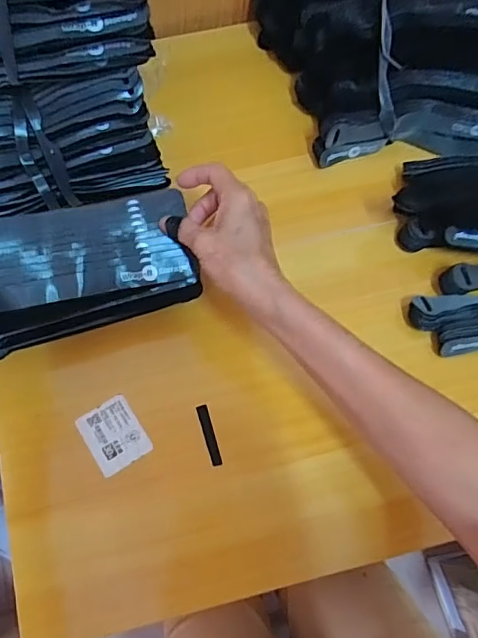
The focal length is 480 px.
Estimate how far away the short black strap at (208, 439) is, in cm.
43.0
